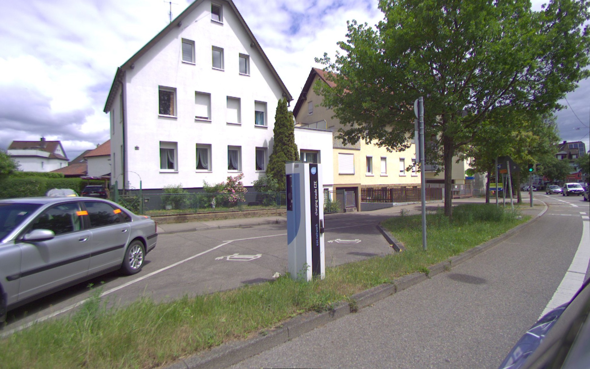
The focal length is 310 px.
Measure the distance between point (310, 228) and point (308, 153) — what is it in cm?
1071

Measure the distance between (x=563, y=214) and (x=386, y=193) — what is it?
422 inches

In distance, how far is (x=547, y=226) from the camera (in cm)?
1091

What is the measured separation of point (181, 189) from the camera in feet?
53.0

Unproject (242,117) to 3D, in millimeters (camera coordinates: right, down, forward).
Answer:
(-3035, -3886, 19283)

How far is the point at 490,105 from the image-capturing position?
44.8ft

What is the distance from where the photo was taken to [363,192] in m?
24.9

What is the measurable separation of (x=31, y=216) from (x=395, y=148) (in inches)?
575

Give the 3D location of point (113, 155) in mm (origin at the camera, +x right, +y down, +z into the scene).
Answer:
(-12452, -1732, 21428)

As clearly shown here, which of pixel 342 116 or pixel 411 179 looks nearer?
pixel 342 116

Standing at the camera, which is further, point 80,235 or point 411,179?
point 411,179

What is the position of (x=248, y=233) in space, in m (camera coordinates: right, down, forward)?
(-1.53, 1.82, 10.90)

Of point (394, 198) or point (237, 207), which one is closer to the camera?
point (237, 207)

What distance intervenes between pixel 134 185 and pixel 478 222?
50.7 ft

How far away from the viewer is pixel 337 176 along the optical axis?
23412 millimetres

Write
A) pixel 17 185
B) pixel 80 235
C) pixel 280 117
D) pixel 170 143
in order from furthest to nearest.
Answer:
1. pixel 17 185
2. pixel 280 117
3. pixel 170 143
4. pixel 80 235

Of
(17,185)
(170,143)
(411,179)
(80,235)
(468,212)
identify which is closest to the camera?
(80,235)

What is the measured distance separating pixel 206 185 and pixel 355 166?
12774 mm

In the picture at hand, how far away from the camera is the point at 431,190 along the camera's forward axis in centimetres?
2656

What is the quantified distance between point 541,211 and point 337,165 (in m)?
12.5

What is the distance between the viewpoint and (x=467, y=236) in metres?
7.62

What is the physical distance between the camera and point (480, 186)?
46.3m

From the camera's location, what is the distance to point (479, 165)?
860 inches
